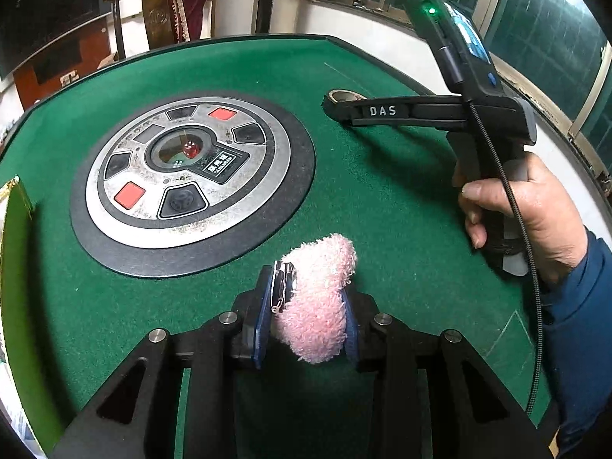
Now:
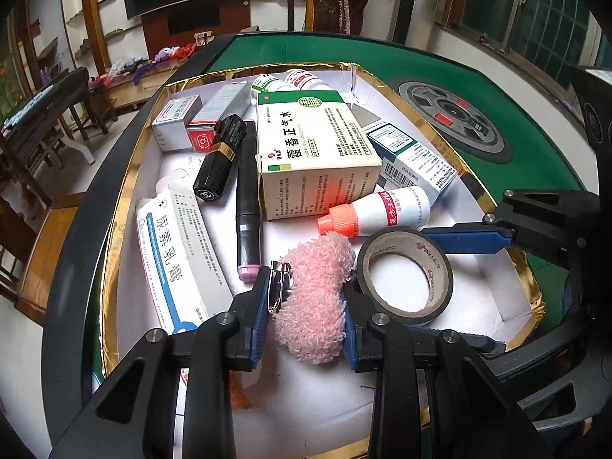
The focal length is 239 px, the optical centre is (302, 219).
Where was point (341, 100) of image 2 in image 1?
out of view
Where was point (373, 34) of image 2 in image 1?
[235, 30]
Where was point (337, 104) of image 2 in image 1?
out of view
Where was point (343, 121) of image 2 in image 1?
out of view
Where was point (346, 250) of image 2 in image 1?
moved
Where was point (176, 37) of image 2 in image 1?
[45, 86]
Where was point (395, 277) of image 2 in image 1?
out of view
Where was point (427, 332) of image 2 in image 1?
on the gripper
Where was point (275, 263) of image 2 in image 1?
moved
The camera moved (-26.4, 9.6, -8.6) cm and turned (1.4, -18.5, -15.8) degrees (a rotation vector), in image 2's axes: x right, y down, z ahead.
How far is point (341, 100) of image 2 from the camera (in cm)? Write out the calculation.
Match in image 1: out of view, so can't triangulate
Estimated depth ~ 17.0 cm
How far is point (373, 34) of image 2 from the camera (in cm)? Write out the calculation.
Match in image 1: (235, 30)
Lens distortion: too large to triangulate
Estimated depth ~ 162.5 cm
